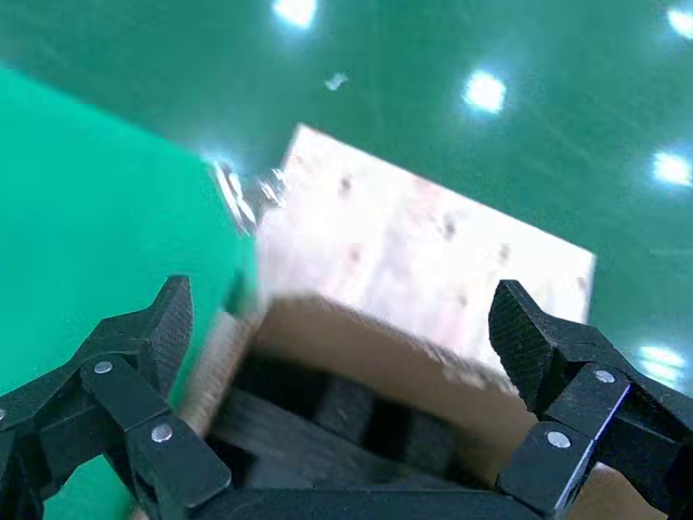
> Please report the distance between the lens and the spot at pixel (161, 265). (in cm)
44.4 cm
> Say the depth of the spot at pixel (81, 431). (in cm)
9.2 cm
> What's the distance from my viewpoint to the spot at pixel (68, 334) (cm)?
40.9 cm
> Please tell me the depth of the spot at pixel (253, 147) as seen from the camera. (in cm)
50.3 cm
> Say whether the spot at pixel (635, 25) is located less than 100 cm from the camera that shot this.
yes
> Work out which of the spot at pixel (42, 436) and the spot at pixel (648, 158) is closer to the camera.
the spot at pixel (42, 436)
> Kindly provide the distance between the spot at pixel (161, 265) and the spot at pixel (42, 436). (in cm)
38.0 cm
